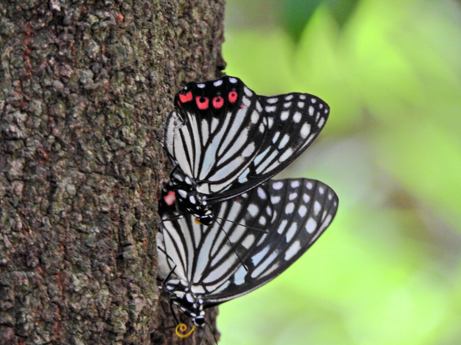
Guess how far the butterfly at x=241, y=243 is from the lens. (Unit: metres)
Around 0.248 metres.
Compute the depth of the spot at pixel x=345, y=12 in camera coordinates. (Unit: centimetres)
Around 32.3 centimetres.
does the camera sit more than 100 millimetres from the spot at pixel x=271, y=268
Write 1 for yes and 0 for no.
1
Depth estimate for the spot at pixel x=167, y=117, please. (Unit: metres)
Around 0.214 metres.
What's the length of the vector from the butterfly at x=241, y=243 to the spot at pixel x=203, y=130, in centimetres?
Around 4.4 centimetres.
